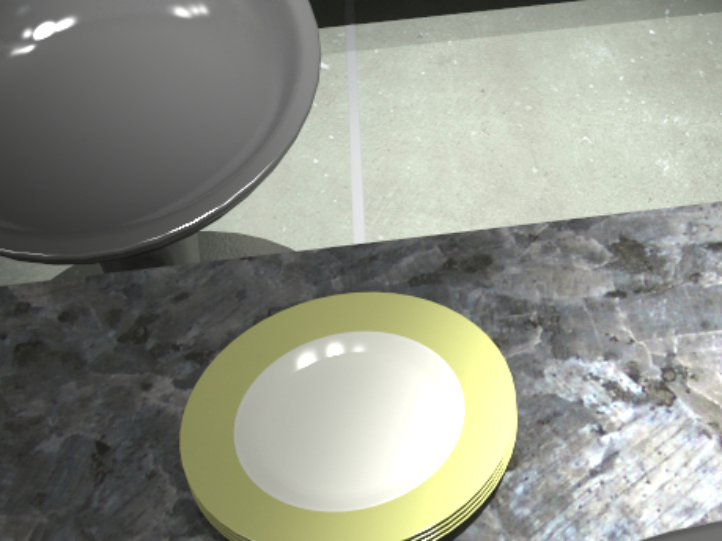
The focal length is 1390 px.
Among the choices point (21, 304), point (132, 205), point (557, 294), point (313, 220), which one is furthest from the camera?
point (313, 220)

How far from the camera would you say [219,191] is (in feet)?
4.57

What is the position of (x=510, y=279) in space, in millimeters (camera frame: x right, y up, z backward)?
(111, -7, -1033)

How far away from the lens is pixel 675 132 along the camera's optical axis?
8.73 ft

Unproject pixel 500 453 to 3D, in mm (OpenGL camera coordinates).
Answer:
(88, -114, -880)

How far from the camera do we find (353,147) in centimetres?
275

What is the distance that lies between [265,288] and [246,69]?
550 mm

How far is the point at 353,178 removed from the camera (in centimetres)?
268

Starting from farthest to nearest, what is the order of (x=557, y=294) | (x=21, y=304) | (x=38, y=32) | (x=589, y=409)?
1. (x=38, y=32)
2. (x=21, y=304)
3. (x=557, y=294)
4. (x=589, y=409)

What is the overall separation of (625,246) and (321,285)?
0.23 metres

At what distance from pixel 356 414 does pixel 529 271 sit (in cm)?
19

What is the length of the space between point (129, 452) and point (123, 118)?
2.12ft

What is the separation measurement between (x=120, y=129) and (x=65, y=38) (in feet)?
0.55

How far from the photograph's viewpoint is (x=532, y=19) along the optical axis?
118 inches

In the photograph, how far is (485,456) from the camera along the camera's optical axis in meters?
0.88

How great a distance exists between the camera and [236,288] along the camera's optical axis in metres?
1.06

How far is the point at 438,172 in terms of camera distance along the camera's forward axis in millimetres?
2663

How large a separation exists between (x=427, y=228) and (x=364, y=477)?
167 cm

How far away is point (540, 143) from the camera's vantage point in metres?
2.69

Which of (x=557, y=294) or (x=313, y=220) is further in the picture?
(x=313, y=220)

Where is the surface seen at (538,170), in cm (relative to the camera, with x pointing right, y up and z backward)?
(34, 19, -263)

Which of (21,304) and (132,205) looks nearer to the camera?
(21,304)

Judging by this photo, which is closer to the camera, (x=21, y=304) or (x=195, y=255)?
(x=21, y=304)
